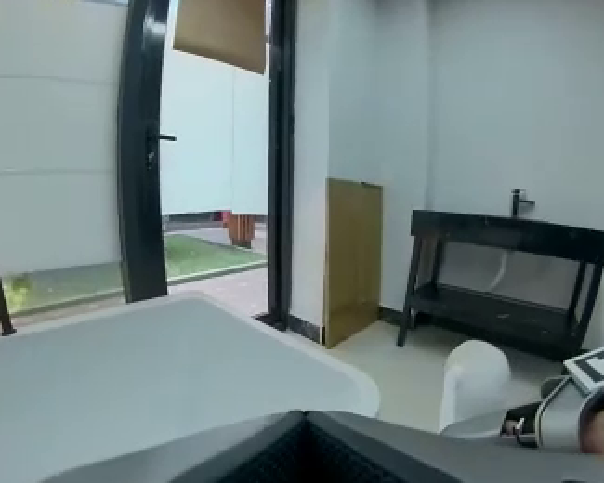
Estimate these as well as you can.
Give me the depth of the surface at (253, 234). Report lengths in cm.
approximately 175.3 cm
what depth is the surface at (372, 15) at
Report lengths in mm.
approximately 1783 mm
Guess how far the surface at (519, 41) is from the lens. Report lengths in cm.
approximately 138.9 cm
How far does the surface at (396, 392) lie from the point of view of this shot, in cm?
approximately 122.5 cm
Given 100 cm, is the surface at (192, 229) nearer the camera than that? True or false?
false
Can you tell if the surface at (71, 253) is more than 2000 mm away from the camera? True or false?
false
